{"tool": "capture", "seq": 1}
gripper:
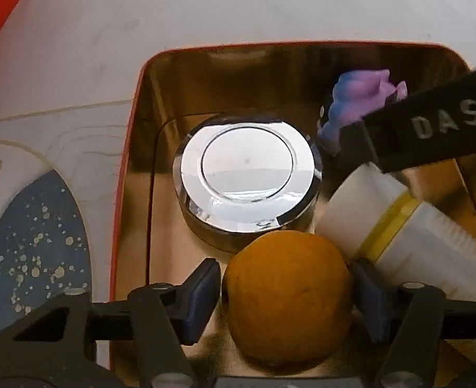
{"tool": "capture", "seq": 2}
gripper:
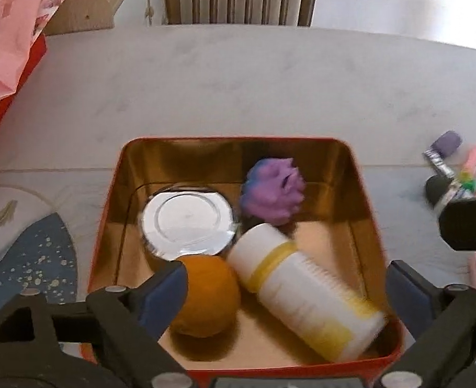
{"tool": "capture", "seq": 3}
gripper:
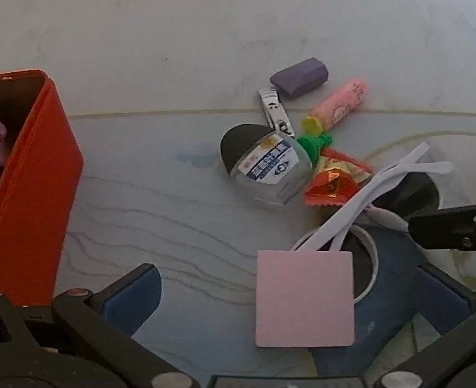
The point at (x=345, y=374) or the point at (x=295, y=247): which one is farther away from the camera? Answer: The point at (x=295, y=247).
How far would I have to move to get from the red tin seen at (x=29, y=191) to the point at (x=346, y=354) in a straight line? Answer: Approximately 15.8 centimetres.
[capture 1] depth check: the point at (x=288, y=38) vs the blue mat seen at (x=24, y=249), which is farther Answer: The point at (x=288, y=38).
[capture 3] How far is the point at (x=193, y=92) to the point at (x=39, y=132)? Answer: Approximately 12.4 centimetres.
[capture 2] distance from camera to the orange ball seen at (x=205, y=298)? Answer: Approximately 22.4 centimetres.
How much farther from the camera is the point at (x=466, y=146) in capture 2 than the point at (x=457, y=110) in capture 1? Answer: 31.3 centimetres.
